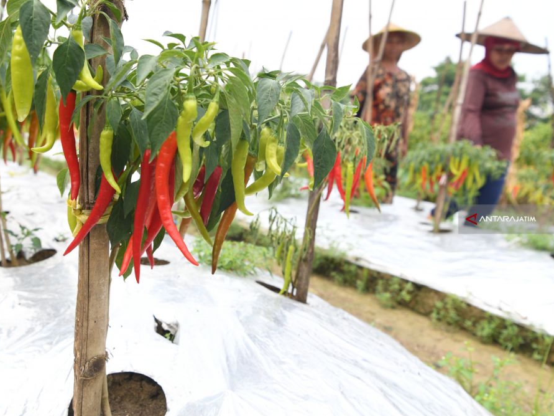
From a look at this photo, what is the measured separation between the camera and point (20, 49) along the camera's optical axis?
66 cm

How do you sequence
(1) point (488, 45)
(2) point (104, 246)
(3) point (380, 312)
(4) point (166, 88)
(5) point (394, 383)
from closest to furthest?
(4) point (166, 88), (2) point (104, 246), (5) point (394, 383), (3) point (380, 312), (1) point (488, 45)

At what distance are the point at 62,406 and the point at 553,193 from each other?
4.46 meters

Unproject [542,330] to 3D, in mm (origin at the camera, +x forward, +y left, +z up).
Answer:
(2547, -1497, -694)

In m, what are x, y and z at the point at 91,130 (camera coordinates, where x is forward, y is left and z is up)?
(0.78, 0.34, 0.14)

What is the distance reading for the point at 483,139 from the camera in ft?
15.0

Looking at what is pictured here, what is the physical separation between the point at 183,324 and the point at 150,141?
90 centimetres

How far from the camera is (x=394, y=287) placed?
10.4 ft

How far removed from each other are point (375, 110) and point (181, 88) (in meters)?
4.63

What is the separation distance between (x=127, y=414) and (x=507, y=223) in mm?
3613

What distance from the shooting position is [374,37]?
200 inches

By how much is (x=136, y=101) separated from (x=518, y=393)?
2.45m

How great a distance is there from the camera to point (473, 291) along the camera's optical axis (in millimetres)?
2892

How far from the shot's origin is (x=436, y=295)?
3.04 metres

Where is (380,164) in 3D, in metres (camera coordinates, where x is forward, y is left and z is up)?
(3.09, -0.72, 0.30)

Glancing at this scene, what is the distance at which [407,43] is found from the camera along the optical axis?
5087mm

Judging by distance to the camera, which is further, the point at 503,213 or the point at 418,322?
the point at 503,213

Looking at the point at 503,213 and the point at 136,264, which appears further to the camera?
the point at 503,213

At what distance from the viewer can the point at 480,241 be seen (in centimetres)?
380

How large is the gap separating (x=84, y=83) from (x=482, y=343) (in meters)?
2.89

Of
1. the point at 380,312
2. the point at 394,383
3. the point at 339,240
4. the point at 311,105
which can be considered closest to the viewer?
the point at 311,105

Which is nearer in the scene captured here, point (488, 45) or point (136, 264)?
point (136, 264)

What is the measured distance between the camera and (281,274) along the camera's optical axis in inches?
134
